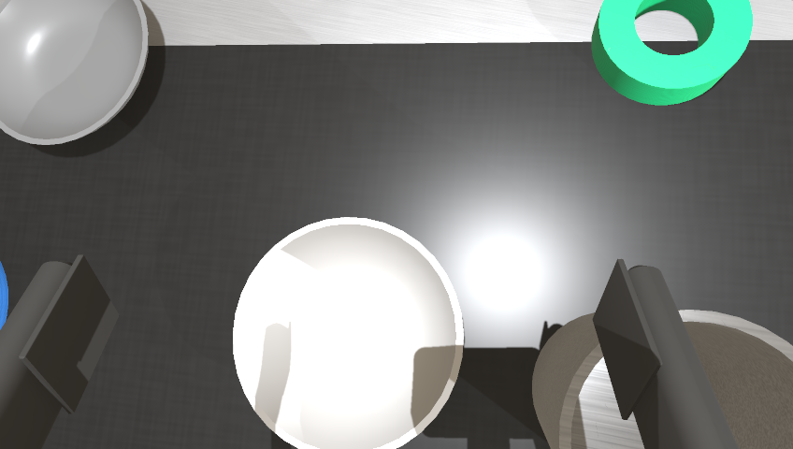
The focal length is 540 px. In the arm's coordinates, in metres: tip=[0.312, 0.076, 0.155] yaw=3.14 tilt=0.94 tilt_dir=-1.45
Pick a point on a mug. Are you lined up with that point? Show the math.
Mug: at (728, 360)
Where the gripper would land if lowered straight down: (429, 302)
Error right in the image ≈ 0.103 m
Error up in the image ≈ -0.020 m
Image right, in the arm's axes = (cos(yaw), sin(yaw)) = (cos(3.14), sin(3.14)) = (-1.000, 0.002)
Image up, in the arm's axes = (-sin(yaw), cos(yaw)) = (-0.002, -1.000)
Move = error right × image right + error up × image up = 0.103 × (-1.000, 0.002) + (-0.020) × (-0.002, -1.000) = (-0.103, 0.020) m
Goal = tip + move = (0.312, 0.076) + (-0.103, 0.020) = (0.209, 0.096) m
Length of the move = √((-0.103)² + 0.020²) = 0.105 m
Lined up (within 0.02 m)? 0.105 ≥ 0.02, so no
